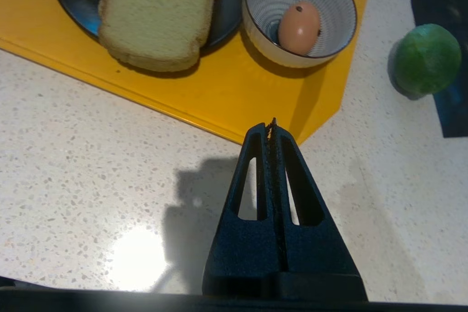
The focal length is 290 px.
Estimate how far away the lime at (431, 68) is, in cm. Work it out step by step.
Real size ~ 7.1 cm
Endpoints: (404, 37), (447, 87)
Size in pixels = sqrt((447 - 404)**2 + (87 - 37)**2) = 66 px
Distance = focal length * real size / size in pixels = 290 * 7.1 / 66 = 31.2 cm
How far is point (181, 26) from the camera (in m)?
0.258
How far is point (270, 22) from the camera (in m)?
0.307
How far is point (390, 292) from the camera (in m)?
0.287
